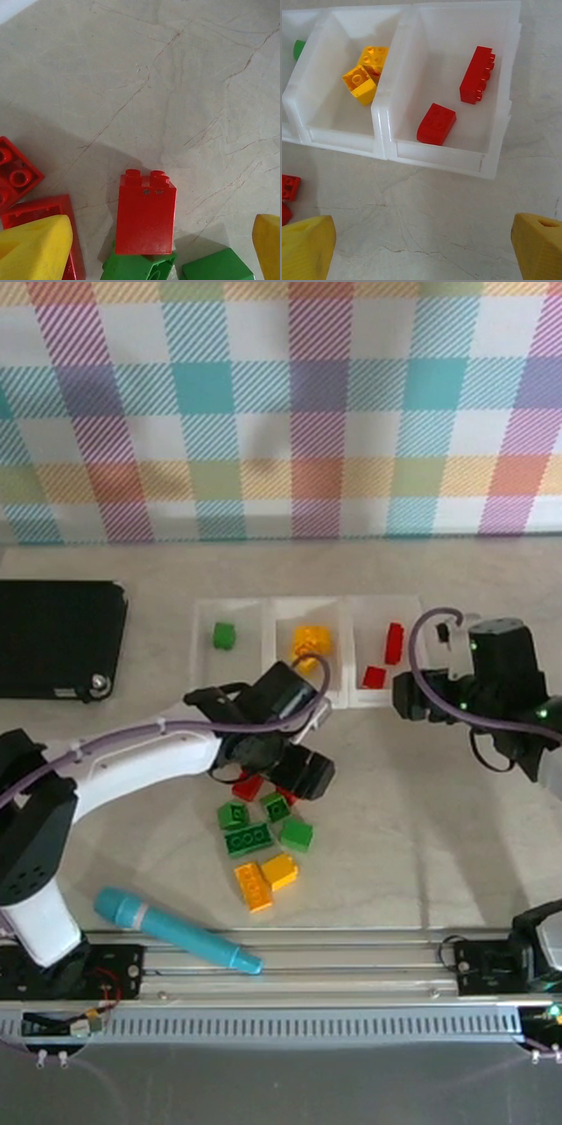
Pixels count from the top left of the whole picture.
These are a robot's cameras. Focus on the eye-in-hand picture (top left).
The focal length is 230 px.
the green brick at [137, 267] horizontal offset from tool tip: 1.4 cm to the left.
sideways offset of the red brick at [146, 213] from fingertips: 0.8 cm to the left.
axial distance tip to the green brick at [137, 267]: 1.7 cm.
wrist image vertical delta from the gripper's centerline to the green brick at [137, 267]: 5.0 cm down.
